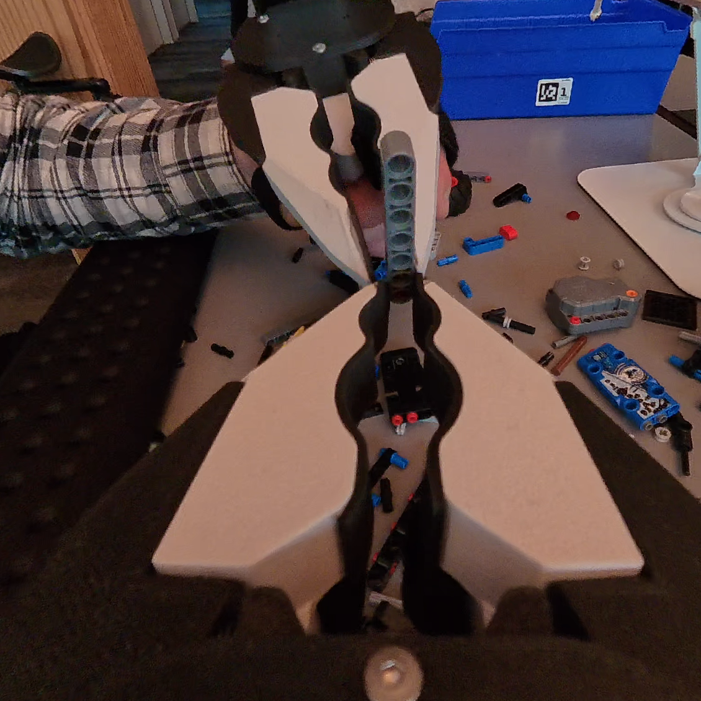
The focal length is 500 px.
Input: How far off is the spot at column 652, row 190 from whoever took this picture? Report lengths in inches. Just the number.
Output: 16.8
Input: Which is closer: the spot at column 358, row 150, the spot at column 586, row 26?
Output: spot at column 358, row 150
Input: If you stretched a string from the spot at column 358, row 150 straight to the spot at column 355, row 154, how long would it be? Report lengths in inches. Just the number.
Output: 0.2
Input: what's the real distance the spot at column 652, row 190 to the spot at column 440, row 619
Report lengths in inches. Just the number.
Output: 16.5
